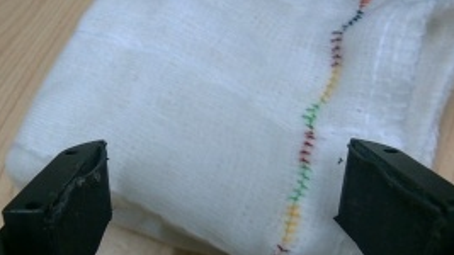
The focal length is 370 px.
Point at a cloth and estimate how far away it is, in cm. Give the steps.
Pixel: (228, 68)
Edge pixels: (65, 48), (434, 147)
Span in pixels = sqrt((434 - 65)^2 + (147 - 48)^2) = 382 px
True span ≈ 12.9 cm
Depth = focal length * true span / span in pixels = 370 * 12.9 / 382 = 12.5 cm
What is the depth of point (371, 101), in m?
0.108
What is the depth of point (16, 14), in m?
0.186
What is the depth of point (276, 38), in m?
0.127
